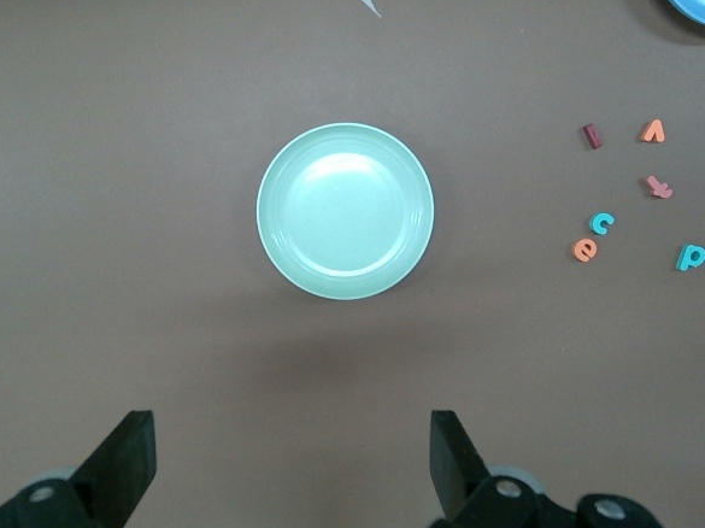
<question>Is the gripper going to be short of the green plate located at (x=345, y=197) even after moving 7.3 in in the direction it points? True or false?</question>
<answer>True</answer>
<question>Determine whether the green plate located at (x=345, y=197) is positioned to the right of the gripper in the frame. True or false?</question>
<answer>True</answer>
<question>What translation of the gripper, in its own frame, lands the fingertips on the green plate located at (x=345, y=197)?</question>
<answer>Right by 1.4 in, up by 3.3 in and forward by 15.0 in</answer>
